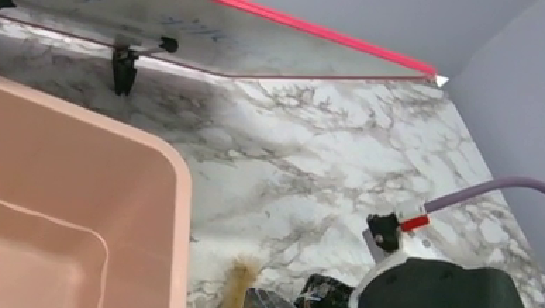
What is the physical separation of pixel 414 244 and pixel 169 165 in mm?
172

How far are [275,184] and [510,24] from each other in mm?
557

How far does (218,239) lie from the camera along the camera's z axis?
22.97 inches

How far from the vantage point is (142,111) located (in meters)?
0.631

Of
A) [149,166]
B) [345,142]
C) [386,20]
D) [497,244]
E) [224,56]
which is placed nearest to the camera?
[149,166]

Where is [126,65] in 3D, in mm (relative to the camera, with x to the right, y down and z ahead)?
(-150, -91, 621)

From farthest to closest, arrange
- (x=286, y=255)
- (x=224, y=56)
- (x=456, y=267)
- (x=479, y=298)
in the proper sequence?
(x=286, y=255) > (x=224, y=56) > (x=456, y=267) > (x=479, y=298)

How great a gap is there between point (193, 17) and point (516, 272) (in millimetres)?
624

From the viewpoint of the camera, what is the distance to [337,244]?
2.230 ft

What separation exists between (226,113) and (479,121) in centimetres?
51.5

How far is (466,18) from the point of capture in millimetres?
1007

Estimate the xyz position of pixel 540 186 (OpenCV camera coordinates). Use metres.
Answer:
(0.362, 0.049, 0.927)

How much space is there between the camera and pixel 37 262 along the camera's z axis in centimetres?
44.7

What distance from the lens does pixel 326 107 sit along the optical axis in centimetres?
83.8

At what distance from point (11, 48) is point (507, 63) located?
2.505 ft

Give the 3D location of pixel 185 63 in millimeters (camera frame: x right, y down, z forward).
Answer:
(-98, -99, 683)

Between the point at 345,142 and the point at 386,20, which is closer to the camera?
the point at 345,142

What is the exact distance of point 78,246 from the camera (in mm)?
454

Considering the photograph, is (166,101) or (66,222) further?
(166,101)

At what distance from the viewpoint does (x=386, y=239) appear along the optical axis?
426 mm

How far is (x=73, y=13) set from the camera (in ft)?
1.564

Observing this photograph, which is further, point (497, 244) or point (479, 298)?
point (497, 244)

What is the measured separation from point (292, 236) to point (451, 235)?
0.267 meters
